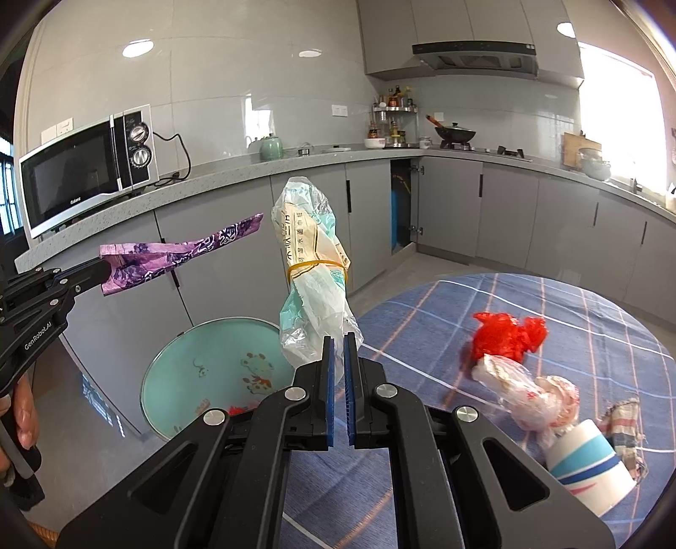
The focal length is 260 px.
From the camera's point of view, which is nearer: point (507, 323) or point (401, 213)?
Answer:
point (507, 323)
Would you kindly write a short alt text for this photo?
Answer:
A robot gripper's view of a kitchen with grey cabinets, a green basin and plastic bags by a table with a blue checked cloth.
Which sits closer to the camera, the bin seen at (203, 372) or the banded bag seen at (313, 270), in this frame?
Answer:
banded bag
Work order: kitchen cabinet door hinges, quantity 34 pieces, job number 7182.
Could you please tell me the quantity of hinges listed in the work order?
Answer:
34 pieces
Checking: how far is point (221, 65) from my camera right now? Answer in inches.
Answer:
37.6
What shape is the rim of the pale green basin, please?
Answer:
Round
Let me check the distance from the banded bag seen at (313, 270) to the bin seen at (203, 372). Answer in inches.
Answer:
13.6
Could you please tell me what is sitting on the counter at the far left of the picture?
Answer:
It is a microwave oven with a silver and black front.
